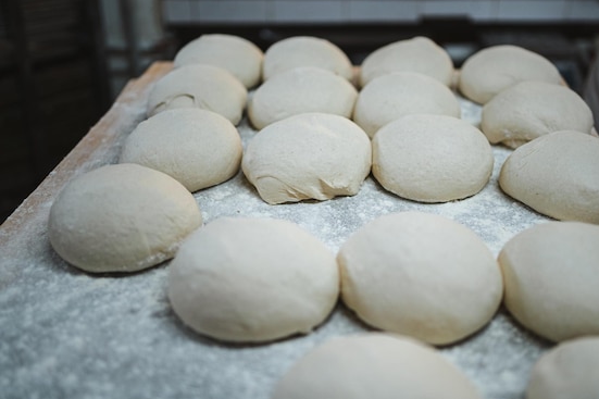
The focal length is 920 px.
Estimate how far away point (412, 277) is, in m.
0.822
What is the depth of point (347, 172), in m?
1.021
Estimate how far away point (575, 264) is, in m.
0.826
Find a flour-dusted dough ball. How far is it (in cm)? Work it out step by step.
Pixel: (252, 281)
Edge pixels: (170, 281), (337, 281)
Size in pixels = 337 - 170 = 167 px
True size: about 15.0 cm
Depth = focal length * true size / size in pixels = 920 * 15.0 / 167 = 82.6 cm
